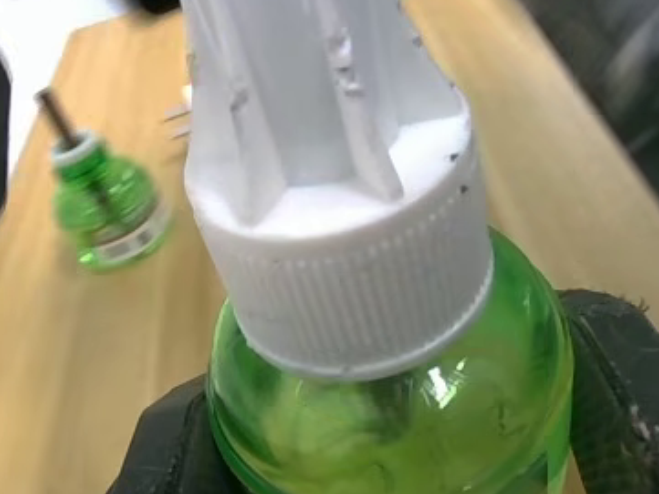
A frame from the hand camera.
Next: pixel <152, 137> or the liquid bottle at pixel <104, 208>, which is closer to the camera? -> liquid bottle at pixel <104, 208>
Assess if pixel <72, 46> is at a larger distance from the camera than pixel <508, 396>. Reply YES or NO. -> YES
Depth to pixel <389, 298>, please. In m, please. -> 0.062
Camera-to-pixel <199, 387> range, in m? -> 0.088
In the actual world, pixel <389, 298> is how far from pixel <72, 46>, in m? -> 0.414
I'd like the distance from the camera to pixel <559, 392>. In m, please. -> 0.075
Roughly how far is the liquid bottle at pixel <104, 208> from pixel <199, 387> in the actual scene, in m? -> 0.196
Estimate the distance from the camera to pixel <218, 483>. In m, please. -> 0.077
